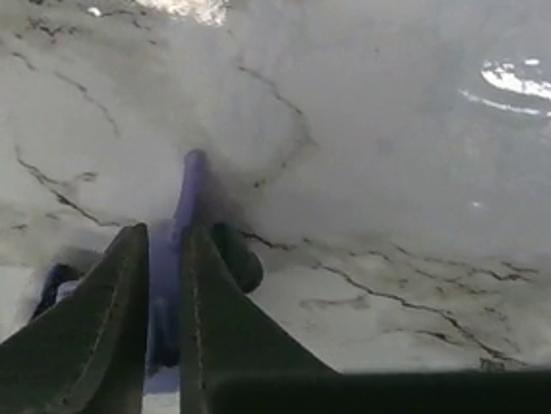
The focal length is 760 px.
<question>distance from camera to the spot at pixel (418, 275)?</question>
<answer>roughly 17.7 centimetres</answer>
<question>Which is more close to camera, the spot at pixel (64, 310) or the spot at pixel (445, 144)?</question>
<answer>the spot at pixel (64, 310)</answer>
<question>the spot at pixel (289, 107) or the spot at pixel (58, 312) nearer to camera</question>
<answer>the spot at pixel (58, 312)</answer>
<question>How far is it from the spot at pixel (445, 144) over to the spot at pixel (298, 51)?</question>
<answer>roughly 3.6 centimetres</answer>
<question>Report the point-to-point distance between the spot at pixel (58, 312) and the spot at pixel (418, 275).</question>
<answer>roughly 9.8 centimetres</answer>
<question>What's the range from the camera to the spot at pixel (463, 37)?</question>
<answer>roughly 14.8 centimetres</answer>
